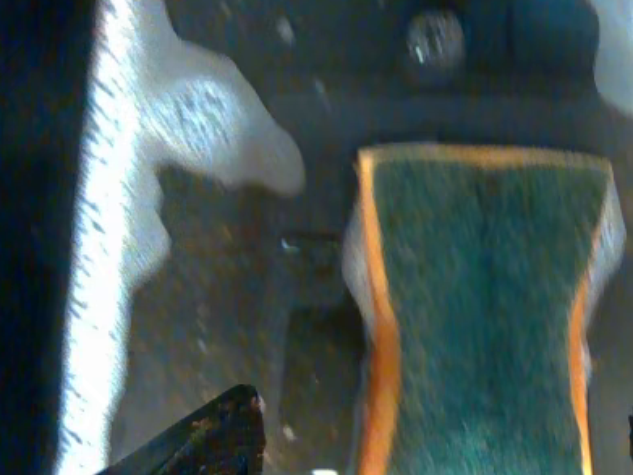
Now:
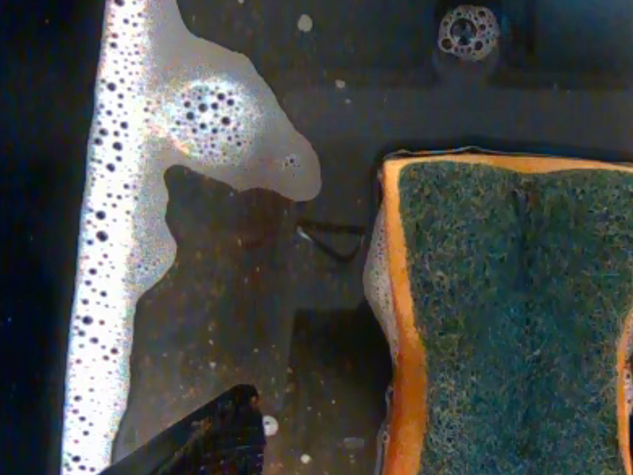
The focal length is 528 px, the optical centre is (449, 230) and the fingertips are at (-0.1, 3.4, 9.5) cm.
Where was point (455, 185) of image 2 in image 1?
[422, 173]
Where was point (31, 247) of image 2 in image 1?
[32, 238]
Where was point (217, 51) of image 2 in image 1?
[204, 53]
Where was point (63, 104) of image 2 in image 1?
[59, 101]
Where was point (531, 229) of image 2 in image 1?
[491, 213]
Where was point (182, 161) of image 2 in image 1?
[172, 156]
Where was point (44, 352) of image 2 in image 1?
[44, 336]
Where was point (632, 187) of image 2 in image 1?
[579, 173]
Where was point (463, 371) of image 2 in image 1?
[432, 340]
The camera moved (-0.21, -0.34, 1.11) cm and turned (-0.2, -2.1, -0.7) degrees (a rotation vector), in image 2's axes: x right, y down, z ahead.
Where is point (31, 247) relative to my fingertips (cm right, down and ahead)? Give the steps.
Match in image 1: (32, 238)
Lens distortion: small
With the camera's turn undone = (32, 238) rotated by (0.2, 2.1, 0.7) degrees = (63, 231)
Shift in x = 63 - 31 = 32 px
Pixels from centre = 63 - 449 = -386 px
Depth = (focal length * move right - pixels from centre * move ahead) / shift = (528 * (-0.21) - (-386) * 1.11) / 32 = (-110.88 - (-428.46)) / 32 = 317.58 / 32 = 9.9 cm
Right of the camera ~ -8.0 cm
Down from the camera ~ 0.3 cm
Offset = (right, down, depth) - fingertips = (-8.0, 0.3, 9.9) - (-0.1, 3.4, 9.5) = (-7.9, -3.1, 0.4) cm
Between the fingers? no
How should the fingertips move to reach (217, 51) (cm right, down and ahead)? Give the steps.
Match in image 1: (204, 53)
Lens distortion: small
With the camera's turn undone = (204, 53) rotated by (0.2, 2.1, 0.7) degrees = (229, 51)
Shift in x = 229 - 217 = 12 px
Pixels from centre = 229 - 449 = -220 px
Depth = (focal length * move right - pixels from centre * move ahead) / shift = (528 * (-0.21) - (-220) * 1.11) / 12 = (-110.88 - (-244.2)) / 12 = 133.32 / 12 = 11.1 cm
Right of the camera = (x - centre x) * depth / focal length = (217 - 449) * 11.1 / 528 = -4.9 cm
Down from the camera = (y - centre y) * depth / focal length = (51 - 230) * 11.1 / 528 = -3.8 cm
Offset = (right, down, depth) - fingertips = (-4.9, -3.8, 11.1) - (-0.1, 3.4, 9.5) = (-4.8, -7.2, 1.6) cm
Between the fingers? no
